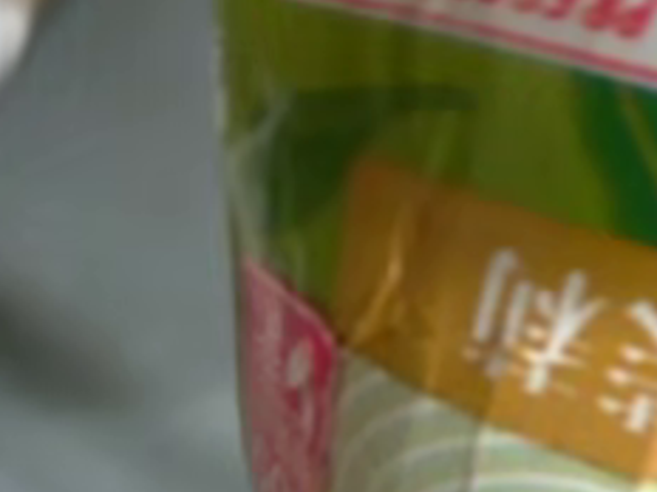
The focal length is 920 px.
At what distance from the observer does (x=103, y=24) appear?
0.21 meters

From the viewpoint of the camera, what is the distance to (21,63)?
0.695ft

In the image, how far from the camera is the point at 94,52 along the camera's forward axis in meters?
0.21

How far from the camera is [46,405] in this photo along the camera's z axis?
231mm

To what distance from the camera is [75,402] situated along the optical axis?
0.23m

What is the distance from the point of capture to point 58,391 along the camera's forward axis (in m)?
0.23

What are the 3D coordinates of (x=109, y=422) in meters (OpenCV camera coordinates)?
(-0.052, 0.043, 0.233)

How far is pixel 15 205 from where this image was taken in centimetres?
21.9

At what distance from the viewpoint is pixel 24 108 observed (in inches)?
8.44

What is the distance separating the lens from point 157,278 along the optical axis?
0.22 meters
